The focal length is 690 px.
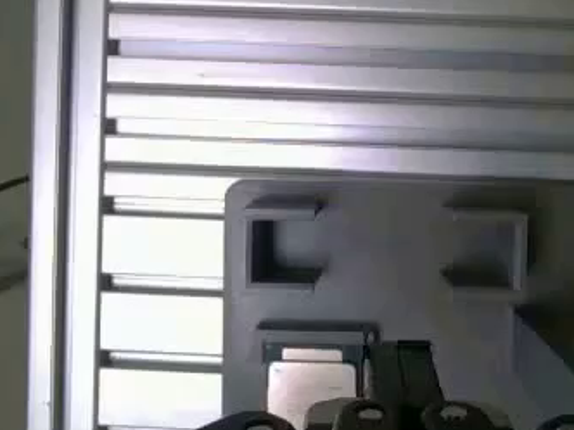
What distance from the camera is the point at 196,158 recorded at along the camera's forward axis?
0.349 metres

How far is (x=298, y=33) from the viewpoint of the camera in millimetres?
336

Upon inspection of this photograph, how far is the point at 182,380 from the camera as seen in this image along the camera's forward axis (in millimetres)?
363

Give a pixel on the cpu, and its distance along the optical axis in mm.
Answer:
(306, 385), 333 mm

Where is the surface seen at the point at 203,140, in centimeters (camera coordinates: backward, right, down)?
(-34.8, -4.2, -3.8)

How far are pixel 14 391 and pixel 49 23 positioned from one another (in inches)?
42.11

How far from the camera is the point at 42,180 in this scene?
1.170ft

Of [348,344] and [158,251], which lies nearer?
[348,344]

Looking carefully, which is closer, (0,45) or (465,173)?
(465,173)

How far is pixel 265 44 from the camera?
0.339 meters

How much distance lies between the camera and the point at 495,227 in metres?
0.330

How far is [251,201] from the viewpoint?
34.1 cm

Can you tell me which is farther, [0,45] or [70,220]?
[0,45]

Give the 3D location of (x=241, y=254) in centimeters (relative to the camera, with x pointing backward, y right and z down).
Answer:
(-30.7, -2.0, 1.7)

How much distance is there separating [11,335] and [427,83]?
111.4 centimetres

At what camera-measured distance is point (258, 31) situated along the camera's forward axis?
338 mm

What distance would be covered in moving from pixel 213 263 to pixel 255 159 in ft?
0.186

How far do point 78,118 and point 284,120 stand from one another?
0.344 ft
